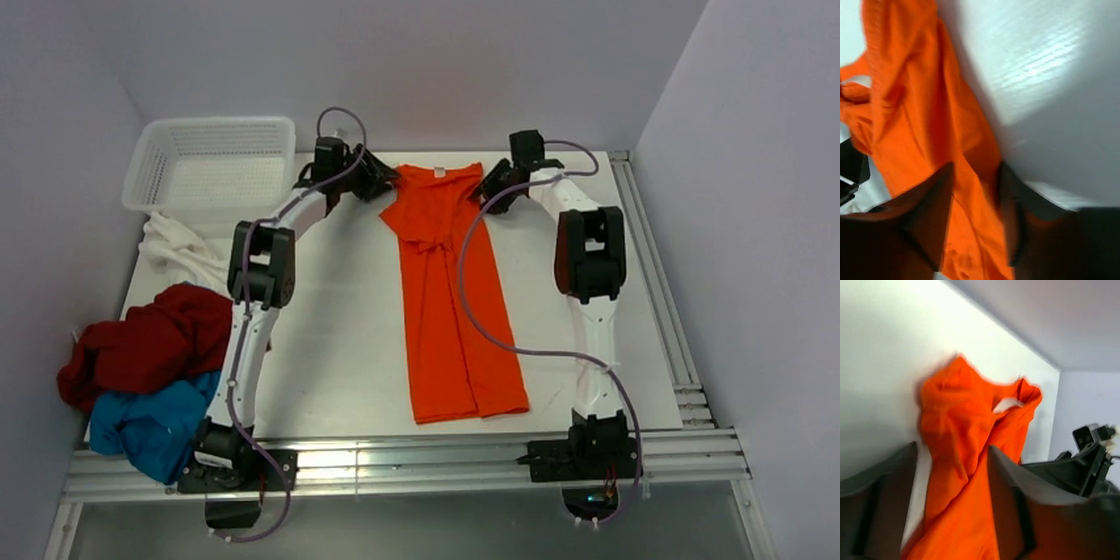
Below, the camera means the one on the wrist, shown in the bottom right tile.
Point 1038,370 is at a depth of 38.4 cm.
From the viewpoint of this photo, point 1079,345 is 34.8 cm away.
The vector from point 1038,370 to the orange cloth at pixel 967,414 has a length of 25.6 cm.
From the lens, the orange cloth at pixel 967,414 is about 16.4 cm away.
